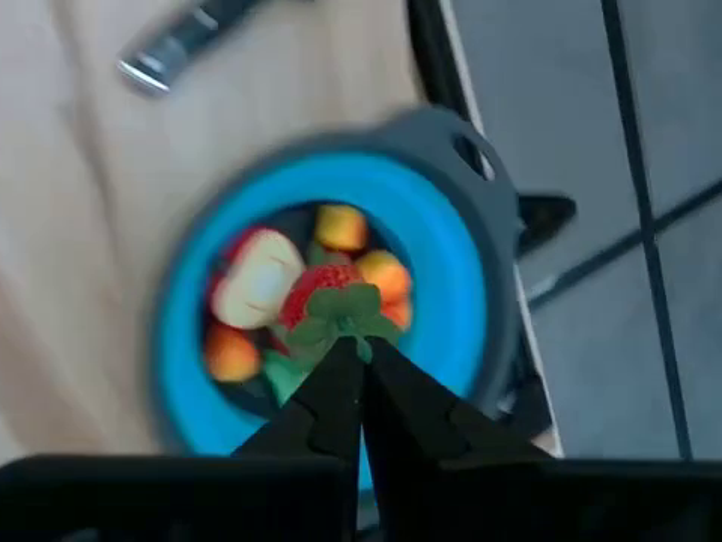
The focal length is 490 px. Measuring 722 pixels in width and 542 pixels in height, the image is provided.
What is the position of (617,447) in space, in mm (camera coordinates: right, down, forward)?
(1042, 724, 2089)

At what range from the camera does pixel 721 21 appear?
6.329ft

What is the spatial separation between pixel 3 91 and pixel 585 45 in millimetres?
1790

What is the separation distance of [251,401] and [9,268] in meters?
0.163

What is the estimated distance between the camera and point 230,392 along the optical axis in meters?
0.282

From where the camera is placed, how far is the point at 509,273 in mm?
282

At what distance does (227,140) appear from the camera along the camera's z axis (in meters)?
0.273

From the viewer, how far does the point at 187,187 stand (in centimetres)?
26.5

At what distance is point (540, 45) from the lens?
1.560 meters

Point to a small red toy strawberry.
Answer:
(330, 294)

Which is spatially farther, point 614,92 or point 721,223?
point 721,223

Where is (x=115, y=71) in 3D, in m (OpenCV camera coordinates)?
(-0.128, -0.104, 0.241)

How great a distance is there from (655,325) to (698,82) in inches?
36.95

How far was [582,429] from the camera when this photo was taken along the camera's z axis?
77.30 inches

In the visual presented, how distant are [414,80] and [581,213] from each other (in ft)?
5.302

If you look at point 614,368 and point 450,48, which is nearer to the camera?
point 450,48

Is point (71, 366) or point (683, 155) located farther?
point (683, 155)

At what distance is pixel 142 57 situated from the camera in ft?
0.785
